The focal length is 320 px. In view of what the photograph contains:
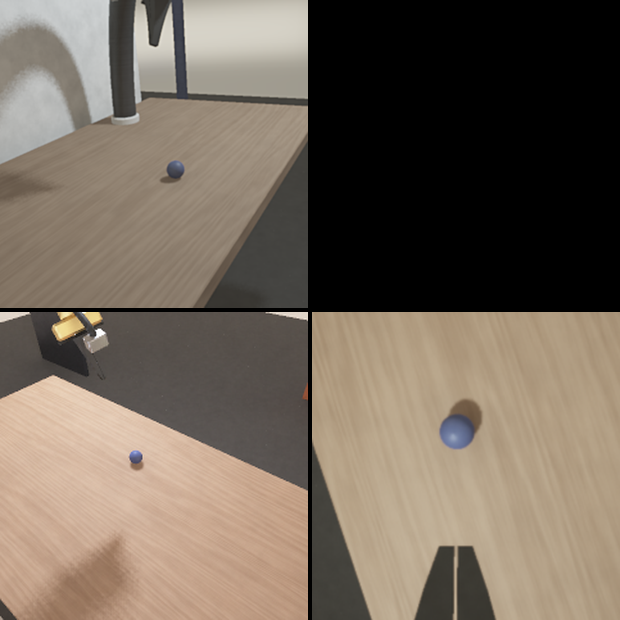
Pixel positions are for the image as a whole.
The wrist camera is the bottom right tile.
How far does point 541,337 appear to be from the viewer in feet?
1.085

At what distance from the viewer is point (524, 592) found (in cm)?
39.5

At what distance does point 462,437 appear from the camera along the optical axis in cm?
33.3

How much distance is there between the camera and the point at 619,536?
0.360 meters

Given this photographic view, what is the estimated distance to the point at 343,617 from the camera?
5.233ft

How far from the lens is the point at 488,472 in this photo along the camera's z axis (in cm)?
37.3

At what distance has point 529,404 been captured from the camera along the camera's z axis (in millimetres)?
348

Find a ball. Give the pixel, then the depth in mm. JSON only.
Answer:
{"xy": [457, 431], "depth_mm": 331}
